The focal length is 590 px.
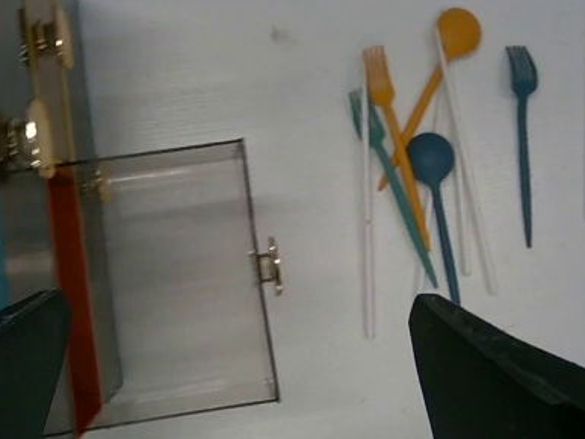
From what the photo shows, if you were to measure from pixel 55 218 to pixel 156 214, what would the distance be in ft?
0.449

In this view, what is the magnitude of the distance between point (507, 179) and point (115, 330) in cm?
35.7

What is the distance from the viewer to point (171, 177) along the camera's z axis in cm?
49.3

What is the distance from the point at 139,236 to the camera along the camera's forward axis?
486mm

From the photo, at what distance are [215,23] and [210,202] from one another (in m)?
0.154

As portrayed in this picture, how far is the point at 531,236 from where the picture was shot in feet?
1.708

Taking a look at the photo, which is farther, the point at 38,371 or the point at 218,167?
the point at 218,167

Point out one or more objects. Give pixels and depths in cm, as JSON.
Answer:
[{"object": "blue fork", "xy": [523, 136], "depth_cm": 52.5}]

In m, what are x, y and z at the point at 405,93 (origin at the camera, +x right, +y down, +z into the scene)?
(0.097, -0.109, 0.520)

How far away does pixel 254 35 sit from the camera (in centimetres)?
51.0

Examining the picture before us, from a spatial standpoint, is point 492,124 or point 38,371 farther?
point 492,124

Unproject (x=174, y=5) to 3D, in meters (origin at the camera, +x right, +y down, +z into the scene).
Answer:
(-0.101, -0.183, 0.505)

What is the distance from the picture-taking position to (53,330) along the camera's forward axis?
136 millimetres

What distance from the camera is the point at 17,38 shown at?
312mm

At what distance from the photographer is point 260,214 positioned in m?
0.499

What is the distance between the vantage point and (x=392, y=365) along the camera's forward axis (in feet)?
1.640

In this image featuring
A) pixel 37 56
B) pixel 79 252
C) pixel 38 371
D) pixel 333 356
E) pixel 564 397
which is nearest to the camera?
pixel 564 397

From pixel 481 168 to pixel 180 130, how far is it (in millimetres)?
261
